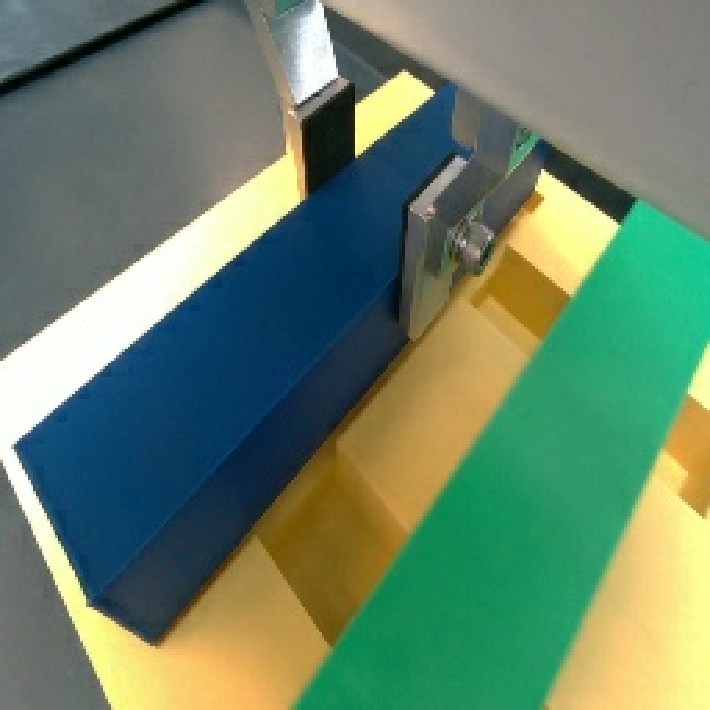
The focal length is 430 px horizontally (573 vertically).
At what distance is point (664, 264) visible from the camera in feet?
0.474

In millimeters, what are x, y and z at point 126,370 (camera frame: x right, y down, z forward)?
(-54, 3, 106)

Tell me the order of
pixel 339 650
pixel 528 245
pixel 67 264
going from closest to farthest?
1. pixel 339 650
2. pixel 528 245
3. pixel 67 264

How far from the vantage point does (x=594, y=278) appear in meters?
0.141

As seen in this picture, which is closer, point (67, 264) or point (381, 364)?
point (381, 364)

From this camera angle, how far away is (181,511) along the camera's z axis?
0.091 metres

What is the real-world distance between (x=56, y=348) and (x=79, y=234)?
0.123m

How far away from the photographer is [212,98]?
315mm

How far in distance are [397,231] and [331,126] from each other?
33 millimetres

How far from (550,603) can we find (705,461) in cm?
11.0

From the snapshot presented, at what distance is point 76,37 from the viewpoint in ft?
1.069

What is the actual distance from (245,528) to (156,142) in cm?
24.3

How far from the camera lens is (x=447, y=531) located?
10.4cm

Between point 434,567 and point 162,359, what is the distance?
0.076 meters

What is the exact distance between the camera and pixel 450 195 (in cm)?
10.7

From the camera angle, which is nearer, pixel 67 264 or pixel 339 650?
pixel 339 650

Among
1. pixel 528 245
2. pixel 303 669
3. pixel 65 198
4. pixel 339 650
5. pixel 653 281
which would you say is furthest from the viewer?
pixel 65 198

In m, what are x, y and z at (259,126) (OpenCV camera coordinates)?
(-0.062, -0.121, 0.303)

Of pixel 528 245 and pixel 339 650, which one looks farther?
pixel 528 245

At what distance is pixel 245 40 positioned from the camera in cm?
35.2

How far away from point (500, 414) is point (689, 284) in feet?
0.262

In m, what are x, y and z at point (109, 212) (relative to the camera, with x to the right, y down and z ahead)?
(-0.143, -0.065, 0.259)

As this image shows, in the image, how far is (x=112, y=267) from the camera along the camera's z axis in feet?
0.786
